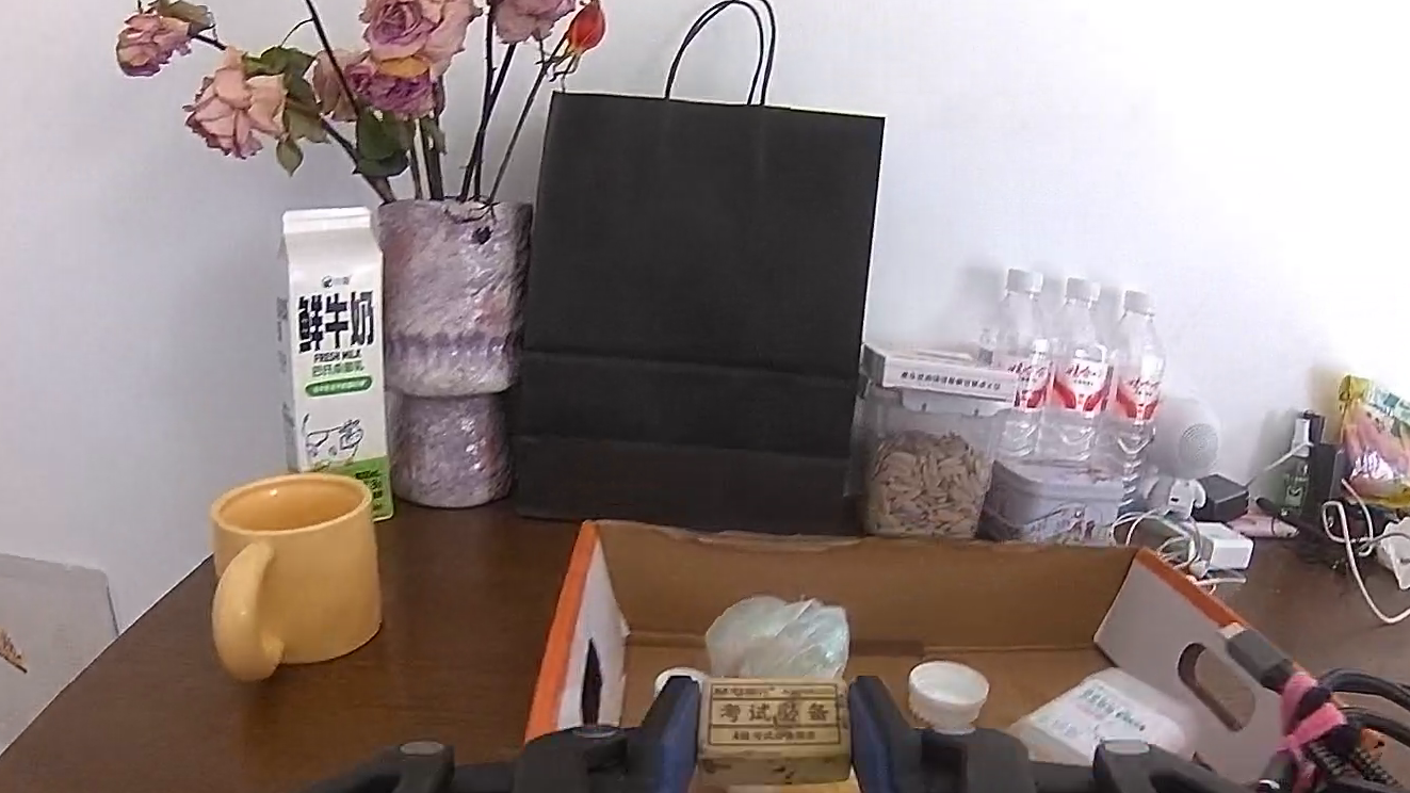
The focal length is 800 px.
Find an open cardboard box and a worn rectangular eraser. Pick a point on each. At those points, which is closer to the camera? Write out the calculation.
Open cardboard box: pixel (856, 572), depth ~ 43.8 cm
Worn rectangular eraser: pixel (775, 731), depth ~ 14.0 cm
Comparison: 14.0 < 43.8
Answer: worn rectangular eraser
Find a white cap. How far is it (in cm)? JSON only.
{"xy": [945, 694], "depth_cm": 38.4}
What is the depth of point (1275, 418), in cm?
78.5
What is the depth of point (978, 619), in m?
0.459
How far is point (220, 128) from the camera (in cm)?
37.8
